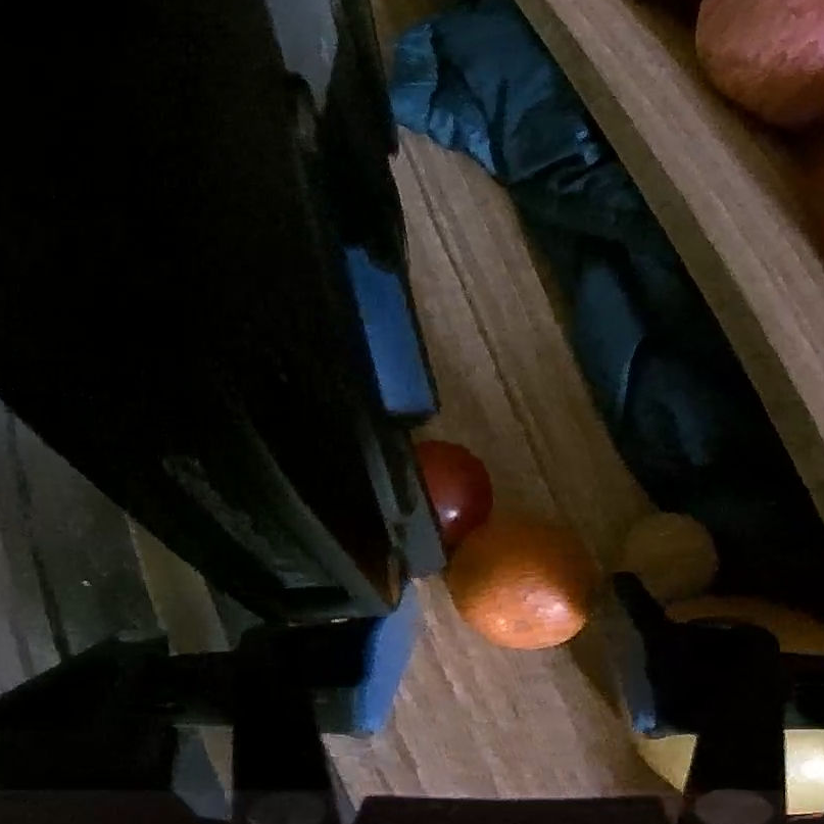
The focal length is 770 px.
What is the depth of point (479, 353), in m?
0.220
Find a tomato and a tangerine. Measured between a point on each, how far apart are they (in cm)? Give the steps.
Tomato: at (457, 484), depth ≈ 17.4 cm
Tangerine: at (522, 582), depth ≈ 16.1 cm
Gap in the image plane ≈ 2.5 cm
Depth gap = 17.4 - 16.1 = 1.3 cm
Distance = √(gap in the image plane² + depth gap²) = √(2.5² + 1.3²) = 2.8 cm
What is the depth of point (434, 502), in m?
0.172
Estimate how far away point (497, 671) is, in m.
0.172
